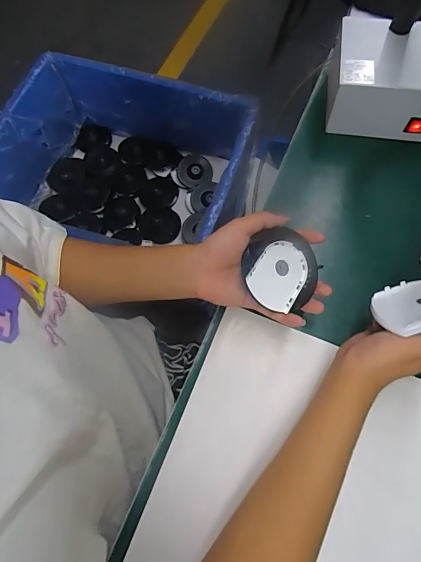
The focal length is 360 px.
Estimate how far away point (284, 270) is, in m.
0.399
